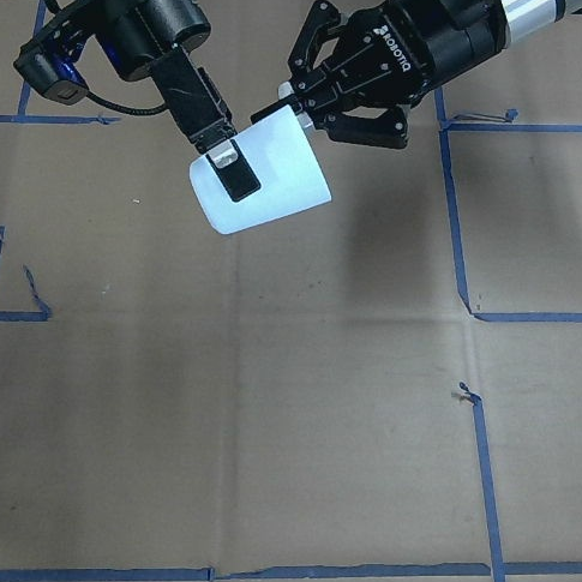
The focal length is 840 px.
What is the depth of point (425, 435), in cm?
80.3
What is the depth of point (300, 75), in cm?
61.3
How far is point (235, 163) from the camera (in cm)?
55.0
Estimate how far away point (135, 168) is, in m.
0.939
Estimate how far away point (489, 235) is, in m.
0.912
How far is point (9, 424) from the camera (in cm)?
79.3
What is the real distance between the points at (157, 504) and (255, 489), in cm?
8.9
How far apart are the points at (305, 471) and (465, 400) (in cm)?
17.2
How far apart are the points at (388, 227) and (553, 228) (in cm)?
18.5
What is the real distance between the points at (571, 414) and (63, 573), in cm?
49.6
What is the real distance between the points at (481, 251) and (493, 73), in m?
0.247
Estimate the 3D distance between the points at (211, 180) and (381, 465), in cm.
36.5
